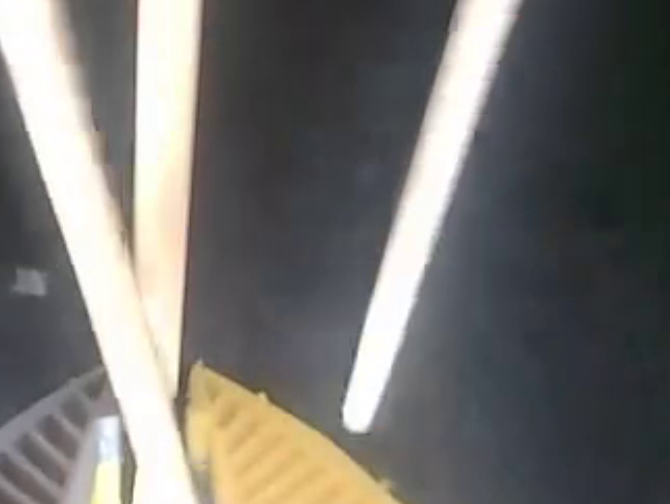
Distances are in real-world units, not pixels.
measured distance point (215, 132) to point (317, 344):
4 cm
point (356, 365) z-depth:
16 cm
point (215, 132) vs point (271, 334) closest:
point (215, 132)
point (317, 344) depth estimate:
15 cm
estimated 3D distance, point (308, 109) to point (356, 365):
5 cm
depth of point (508, 59):
13 cm
